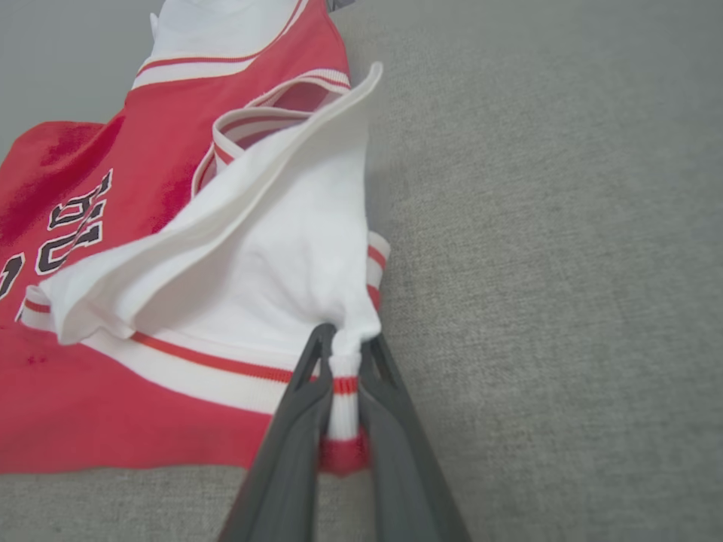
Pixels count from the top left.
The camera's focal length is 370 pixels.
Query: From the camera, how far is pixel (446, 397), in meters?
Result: Approximately 0.101 m
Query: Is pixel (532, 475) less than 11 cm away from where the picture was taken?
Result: Yep
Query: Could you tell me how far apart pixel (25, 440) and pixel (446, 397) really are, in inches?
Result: Approximately 6.1 in
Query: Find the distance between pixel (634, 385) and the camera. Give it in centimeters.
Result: Approximately 8.9 cm
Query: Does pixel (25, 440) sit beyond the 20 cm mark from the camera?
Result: Nope
